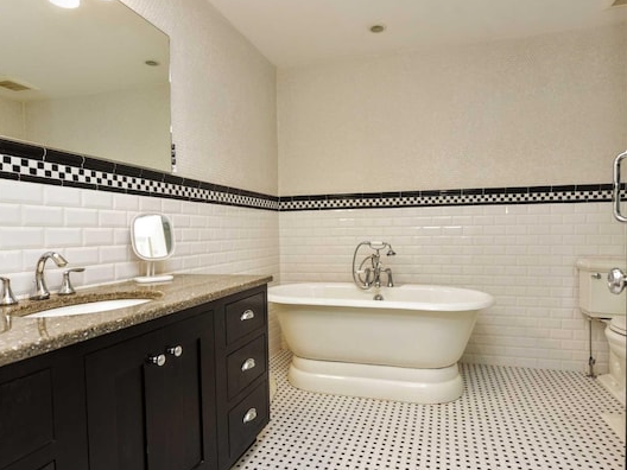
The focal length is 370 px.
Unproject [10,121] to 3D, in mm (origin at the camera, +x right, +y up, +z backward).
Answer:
(-1074, 402, -1400)

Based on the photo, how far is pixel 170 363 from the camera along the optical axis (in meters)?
1.29

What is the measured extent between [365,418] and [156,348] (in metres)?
1.44

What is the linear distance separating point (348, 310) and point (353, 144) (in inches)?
62.1

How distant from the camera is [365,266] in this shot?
3284mm

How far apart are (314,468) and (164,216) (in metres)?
1.47

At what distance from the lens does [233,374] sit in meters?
1.66

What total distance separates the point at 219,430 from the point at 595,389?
8.16 ft

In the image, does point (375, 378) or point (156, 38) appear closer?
point (156, 38)

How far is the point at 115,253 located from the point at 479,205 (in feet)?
8.46

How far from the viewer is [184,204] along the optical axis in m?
2.27

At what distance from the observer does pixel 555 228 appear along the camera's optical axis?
2.80 metres

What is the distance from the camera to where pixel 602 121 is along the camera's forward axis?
2.70 m

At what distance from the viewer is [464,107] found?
300 centimetres

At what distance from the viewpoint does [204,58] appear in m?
2.46

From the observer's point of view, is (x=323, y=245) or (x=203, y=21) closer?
(x=203, y=21)

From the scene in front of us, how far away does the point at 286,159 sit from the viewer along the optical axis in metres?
3.52

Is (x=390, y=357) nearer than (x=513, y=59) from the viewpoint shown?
Yes

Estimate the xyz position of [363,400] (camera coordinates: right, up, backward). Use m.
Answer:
(0.34, -1.10, -2.43)

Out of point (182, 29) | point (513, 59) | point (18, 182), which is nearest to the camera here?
point (18, 182)

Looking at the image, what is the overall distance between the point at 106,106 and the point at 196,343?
1190mm

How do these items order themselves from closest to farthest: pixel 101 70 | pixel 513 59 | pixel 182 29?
pixel 101 70
pixel 182 29
pixel 513 59

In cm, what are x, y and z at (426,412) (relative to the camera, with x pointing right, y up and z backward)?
(69, -108, -221)
